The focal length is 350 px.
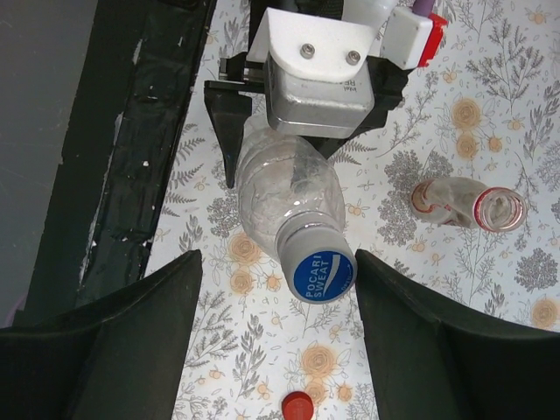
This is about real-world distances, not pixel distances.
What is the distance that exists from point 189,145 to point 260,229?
0.869ft

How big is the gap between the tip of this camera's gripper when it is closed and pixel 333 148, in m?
0.132

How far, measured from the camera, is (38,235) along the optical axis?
1.308 feet

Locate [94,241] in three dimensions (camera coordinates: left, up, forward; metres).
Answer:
(0.221, -0.033, 0.405)

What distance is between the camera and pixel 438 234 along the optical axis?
441 millimetres

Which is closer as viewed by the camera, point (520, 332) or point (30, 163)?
point (520, 332)

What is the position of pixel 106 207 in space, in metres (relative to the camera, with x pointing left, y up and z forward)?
(0.206, 0.007, 0.405)

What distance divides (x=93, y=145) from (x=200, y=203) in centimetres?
14.1

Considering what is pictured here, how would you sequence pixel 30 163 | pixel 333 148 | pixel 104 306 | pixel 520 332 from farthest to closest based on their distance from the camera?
pixel 30 163 → pixel 333 148 → pixel 104 306 → pixel 520 332

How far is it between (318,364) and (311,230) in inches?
13.76

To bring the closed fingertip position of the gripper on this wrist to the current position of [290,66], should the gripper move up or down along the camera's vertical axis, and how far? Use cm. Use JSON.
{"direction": "up", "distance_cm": 7.6}

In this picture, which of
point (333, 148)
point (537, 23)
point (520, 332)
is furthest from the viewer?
point (537, 23)

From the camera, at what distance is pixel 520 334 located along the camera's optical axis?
0.061 metres

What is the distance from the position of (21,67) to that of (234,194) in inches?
11.06

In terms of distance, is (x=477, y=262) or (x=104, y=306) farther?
(x=477, y=262)

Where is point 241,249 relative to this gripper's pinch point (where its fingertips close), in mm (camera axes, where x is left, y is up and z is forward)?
(45, -25, 271)

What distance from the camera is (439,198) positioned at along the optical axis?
1.191ft

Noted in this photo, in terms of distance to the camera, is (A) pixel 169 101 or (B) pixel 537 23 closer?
(A) pixel 169 101

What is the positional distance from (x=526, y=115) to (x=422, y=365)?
1.619 feet

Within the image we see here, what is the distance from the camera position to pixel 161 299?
100 millimetres

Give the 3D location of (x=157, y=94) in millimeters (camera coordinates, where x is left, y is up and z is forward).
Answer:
(144, 140, 404)

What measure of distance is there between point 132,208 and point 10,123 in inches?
6.55

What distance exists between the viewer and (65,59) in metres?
0.391

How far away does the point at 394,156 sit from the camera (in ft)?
1.411

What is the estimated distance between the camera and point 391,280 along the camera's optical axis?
0.349ft

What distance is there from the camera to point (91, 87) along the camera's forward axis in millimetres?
395

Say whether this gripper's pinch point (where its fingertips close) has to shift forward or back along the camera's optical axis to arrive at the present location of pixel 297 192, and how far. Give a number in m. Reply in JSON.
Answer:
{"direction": "forward", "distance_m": 0.023}
